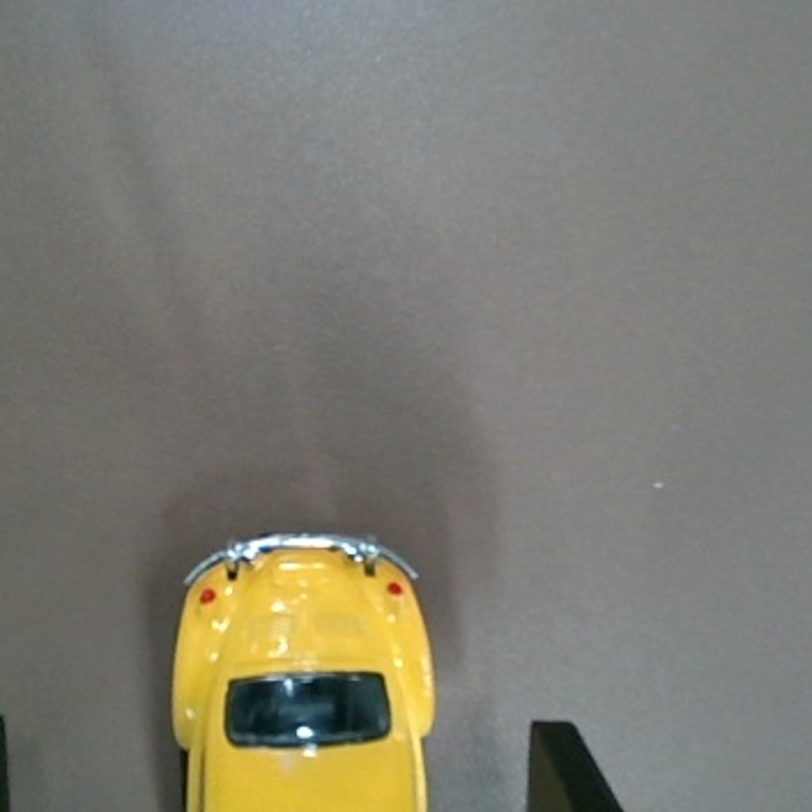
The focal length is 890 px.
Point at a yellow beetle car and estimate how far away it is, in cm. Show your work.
Location: (300, 688)
Edge pixels: (185, 749), (422, 749)
Size in the image = 422 - 185 = 237 px
Real size ≈ 3.9 cm
Depth = focal length × real size / size in the image = 890 × 3.9 / 237 = 14.6 cm
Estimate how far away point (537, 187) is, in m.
0.17
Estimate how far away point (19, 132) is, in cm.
15.7
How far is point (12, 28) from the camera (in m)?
0.15
